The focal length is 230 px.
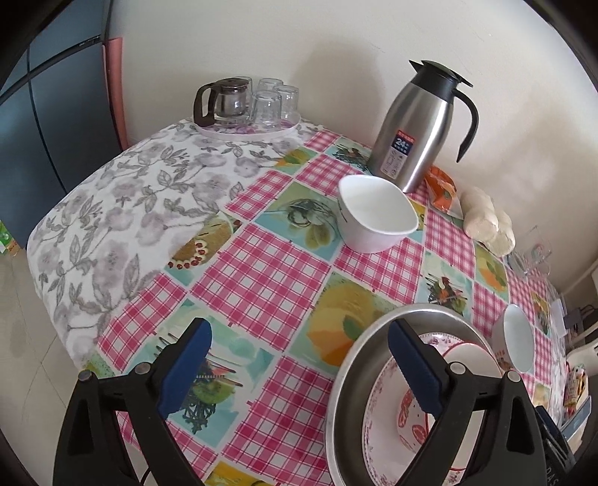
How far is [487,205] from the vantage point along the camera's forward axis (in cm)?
35.1

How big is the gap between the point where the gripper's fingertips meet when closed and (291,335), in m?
0.108

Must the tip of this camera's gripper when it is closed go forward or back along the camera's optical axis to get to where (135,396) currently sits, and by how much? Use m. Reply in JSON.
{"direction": "back", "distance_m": 0.080}

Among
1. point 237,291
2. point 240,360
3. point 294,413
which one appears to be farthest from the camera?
point 237,291

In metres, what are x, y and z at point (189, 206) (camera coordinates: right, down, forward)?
(-0.159, -0.075, 0.305)

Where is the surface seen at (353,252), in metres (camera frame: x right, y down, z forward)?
(0.076, -0.006, 0.308)

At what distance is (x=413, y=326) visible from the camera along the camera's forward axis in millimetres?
202

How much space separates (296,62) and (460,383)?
27.08 inches

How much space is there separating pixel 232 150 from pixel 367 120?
348 millimetres

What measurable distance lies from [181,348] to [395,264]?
0.297m

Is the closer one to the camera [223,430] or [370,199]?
[223,430]

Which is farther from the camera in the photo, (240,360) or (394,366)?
(240,360)

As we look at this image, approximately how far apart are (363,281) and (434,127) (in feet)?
1.005

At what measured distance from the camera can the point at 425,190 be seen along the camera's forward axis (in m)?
0.450

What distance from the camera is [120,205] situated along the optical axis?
284 mm

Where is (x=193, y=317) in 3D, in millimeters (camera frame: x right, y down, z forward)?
(-110, 63, 219)

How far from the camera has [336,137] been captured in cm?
50.0

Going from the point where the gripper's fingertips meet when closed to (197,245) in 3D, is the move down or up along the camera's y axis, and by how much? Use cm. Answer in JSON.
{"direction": "up", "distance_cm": 5.0}

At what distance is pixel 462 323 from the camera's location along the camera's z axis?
0.208 metres

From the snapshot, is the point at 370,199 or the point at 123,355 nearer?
the point at 123,355

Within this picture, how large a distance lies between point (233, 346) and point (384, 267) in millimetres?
219

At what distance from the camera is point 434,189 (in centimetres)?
40.5

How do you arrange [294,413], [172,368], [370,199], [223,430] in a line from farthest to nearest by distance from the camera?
[370,199], [294,413], [223,430], [172,368]

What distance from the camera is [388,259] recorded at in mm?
313

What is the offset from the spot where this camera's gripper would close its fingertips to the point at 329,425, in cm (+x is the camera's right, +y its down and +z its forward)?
(2.3, 8.6, 0.1)

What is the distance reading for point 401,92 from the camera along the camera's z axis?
1.005ft

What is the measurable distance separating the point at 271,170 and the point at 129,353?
347mm
